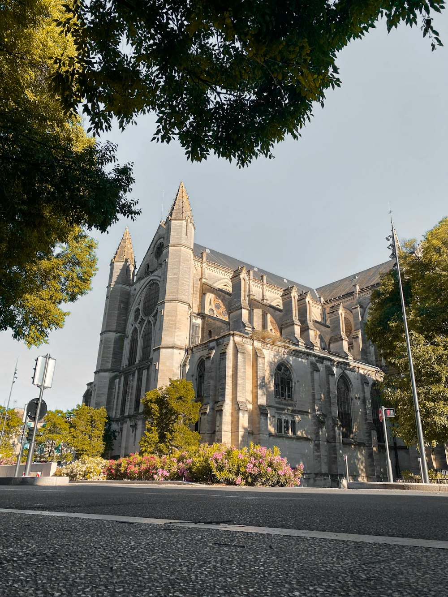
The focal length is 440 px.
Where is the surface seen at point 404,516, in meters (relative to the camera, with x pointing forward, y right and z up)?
(3.62, 1.49, -1.80)

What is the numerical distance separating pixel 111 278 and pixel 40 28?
3587 centimetres

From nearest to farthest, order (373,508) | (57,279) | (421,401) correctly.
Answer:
(373,508)
(57,279)
(421,401)

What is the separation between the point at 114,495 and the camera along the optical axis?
6383mm

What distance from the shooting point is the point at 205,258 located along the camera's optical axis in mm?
41812

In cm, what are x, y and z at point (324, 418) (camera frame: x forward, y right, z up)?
(3102, 714, -855)

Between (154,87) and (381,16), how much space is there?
2.95m

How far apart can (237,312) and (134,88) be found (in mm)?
26792

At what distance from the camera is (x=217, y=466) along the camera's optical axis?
16172 millimetres

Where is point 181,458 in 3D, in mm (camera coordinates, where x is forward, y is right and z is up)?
(19781, -1916, -7257)

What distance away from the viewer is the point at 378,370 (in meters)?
36.9

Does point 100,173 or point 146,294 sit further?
point 146,294

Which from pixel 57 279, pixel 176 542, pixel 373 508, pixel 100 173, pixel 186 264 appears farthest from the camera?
pixel 186 264

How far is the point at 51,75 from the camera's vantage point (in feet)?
18.3

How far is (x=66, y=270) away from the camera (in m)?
15.1

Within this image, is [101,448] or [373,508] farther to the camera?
[101,448]

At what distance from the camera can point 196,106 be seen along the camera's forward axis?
6.29 m

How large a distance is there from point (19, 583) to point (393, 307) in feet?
75.5

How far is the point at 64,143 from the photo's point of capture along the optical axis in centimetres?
996

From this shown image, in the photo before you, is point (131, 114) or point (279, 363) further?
point (279, 363)

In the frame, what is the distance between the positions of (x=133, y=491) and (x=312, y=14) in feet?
25.1

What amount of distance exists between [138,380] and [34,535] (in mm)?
35820

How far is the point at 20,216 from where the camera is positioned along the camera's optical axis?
9586 mm
